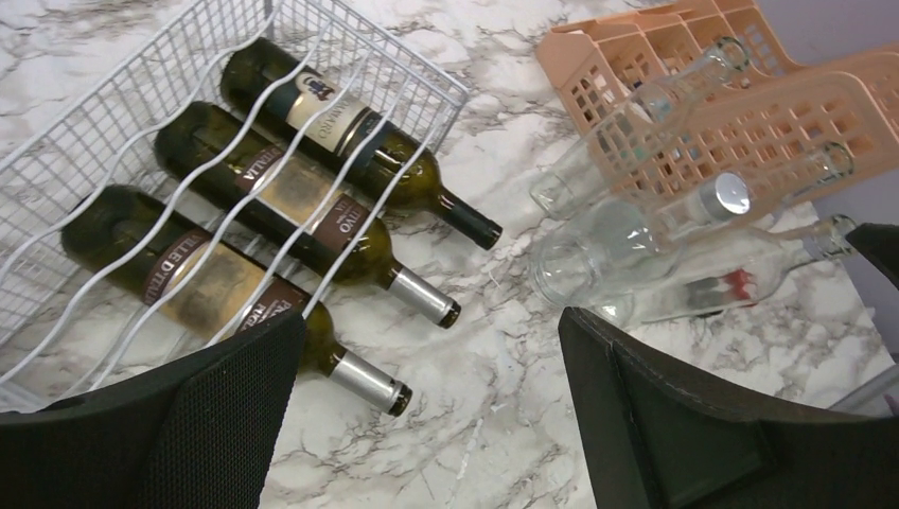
Does the TCP fall short of the wine rack seen at column 38, row 294 after 60 mm along its heading?
Yes.
How far in front of the tool tip does the silver cap seen at column 722, row 190 sit along the gripper's axis, ignoring sideways offset in mm?
159 mm.
sideways offset the wine bottle seen at column 110, row 227 vs gripper
I need it in mm.
237 mm to the left.
To grab the silver cap seen at column 722, row 190, do I steer left or right?
Right.
How far should the end effector advance along its axis to be level with the wine bottle seen at column 110, row 227 in mm?
148 mm.
Should the hand be moved left or right to match up with the wine rack seen at column 38, row 294?
Left.
